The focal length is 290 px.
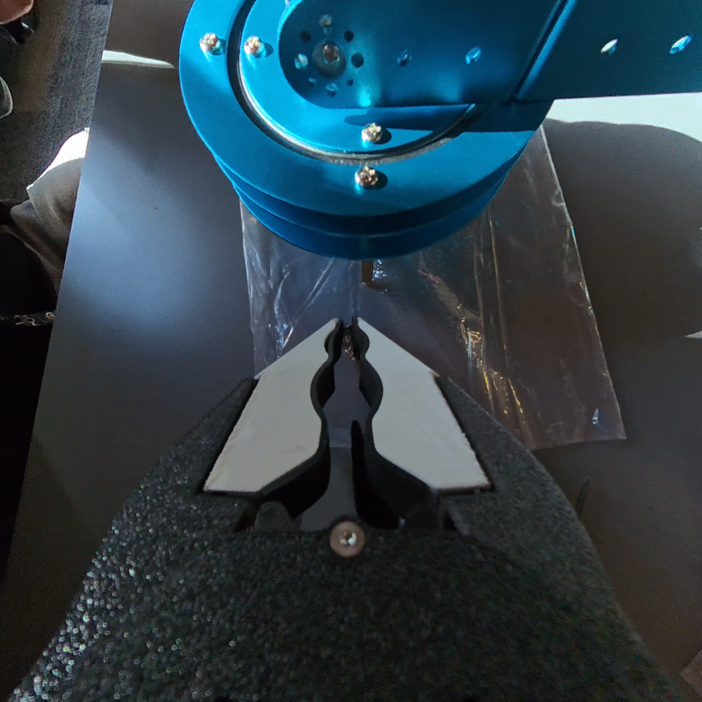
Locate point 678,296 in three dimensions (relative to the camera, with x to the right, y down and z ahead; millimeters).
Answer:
(162, -27, 146)

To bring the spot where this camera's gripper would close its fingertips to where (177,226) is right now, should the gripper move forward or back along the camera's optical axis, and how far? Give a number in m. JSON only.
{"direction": "forward", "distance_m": 0.019}

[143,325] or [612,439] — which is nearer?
[612,439]

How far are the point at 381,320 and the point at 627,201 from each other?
0.145 metres

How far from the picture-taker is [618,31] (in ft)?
0.227

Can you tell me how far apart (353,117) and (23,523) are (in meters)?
0.236

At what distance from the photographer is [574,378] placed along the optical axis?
0.143 metres

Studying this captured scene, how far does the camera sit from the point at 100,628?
0.146ft

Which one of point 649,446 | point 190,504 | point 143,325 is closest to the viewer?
point 190,504

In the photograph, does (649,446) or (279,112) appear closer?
(279,112)

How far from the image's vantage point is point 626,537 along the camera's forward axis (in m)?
0.130

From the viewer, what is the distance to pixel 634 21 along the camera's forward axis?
68 mm

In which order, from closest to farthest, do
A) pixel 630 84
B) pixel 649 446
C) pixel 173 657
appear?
pixel 173 657 → pixel 630 84 → pixel 649 446

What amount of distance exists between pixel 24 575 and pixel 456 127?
0.266 m

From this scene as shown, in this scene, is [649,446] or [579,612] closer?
[579,612]

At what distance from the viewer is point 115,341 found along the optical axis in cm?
16.2

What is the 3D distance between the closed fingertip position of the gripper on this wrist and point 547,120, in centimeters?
16.1

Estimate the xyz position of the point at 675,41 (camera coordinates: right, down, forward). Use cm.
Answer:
(7.9, -7.5, 7.1)

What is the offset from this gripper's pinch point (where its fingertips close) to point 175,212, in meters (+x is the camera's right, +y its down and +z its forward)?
(-0.102, -0.066, 0.020)

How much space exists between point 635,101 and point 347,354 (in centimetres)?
21.4

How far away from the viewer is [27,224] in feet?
1.135

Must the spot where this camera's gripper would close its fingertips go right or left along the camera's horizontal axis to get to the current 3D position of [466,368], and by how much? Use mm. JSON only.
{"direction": "right", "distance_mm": 59}

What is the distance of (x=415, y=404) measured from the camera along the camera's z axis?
85 mm

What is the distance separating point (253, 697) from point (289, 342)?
129mm

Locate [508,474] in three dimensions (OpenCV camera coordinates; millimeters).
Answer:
(35, 28, 66)

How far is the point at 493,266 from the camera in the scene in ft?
0.508

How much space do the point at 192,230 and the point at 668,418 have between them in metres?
0.262
